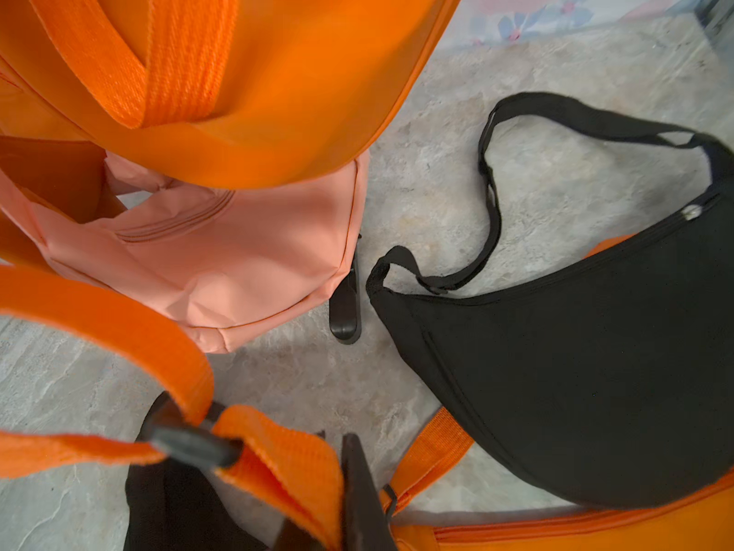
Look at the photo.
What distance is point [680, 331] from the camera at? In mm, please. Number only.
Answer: 263
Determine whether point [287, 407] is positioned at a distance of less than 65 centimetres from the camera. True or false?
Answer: true
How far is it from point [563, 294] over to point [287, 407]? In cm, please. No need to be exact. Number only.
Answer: 27
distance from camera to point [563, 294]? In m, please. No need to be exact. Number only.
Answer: 0.29
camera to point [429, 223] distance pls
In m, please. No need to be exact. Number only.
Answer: 0.34
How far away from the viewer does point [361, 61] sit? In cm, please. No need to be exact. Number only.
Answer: 13
